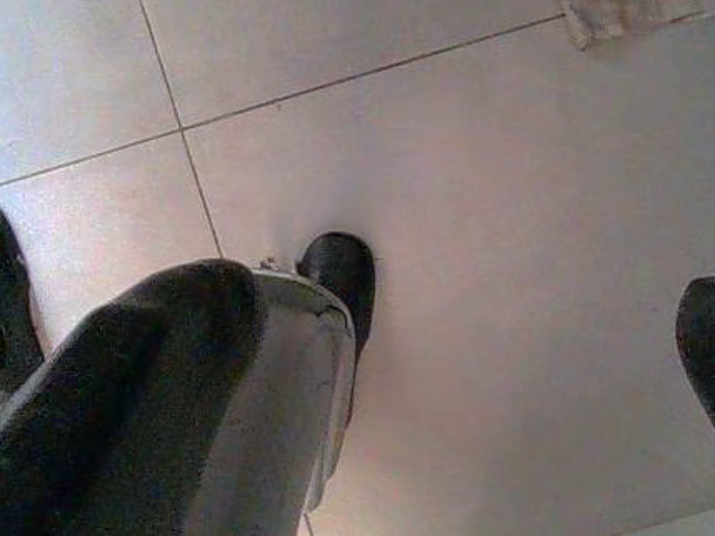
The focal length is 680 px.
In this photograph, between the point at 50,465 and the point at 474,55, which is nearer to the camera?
the point at 50,465

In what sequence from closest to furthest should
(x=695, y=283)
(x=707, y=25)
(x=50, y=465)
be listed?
(x=50, y=465)
(x=695, y=283)
(x=707, y=25)

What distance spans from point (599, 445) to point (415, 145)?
1.058 feet

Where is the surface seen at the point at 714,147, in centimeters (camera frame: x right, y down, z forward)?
(31.7, -10.7, 56.9)

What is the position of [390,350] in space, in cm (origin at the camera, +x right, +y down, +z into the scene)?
(3.1, 7.4, 60.7)

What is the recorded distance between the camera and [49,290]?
60.3 centimetres

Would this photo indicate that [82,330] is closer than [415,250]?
Yes

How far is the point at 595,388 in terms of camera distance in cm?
60.2

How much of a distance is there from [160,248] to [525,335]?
334 mm

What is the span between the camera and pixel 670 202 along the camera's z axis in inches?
22.71

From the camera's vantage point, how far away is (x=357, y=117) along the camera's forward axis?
57.4cm

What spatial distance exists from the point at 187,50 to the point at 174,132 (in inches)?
2.76

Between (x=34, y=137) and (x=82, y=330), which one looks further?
(x=34, y=137)

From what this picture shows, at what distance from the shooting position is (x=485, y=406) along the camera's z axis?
24.01 inches

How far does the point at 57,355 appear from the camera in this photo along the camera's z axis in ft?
0.236

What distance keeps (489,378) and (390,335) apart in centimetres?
9.8

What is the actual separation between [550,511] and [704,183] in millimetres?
331

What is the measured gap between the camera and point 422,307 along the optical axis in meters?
0.600

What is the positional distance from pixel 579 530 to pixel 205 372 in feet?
2.041

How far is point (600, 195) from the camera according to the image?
22.77 inches

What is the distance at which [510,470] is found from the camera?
0.615m

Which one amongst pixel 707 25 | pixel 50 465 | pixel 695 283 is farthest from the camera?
pixel 707 25

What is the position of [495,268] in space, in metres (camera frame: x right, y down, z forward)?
(0.124, 0.000, 0.592)
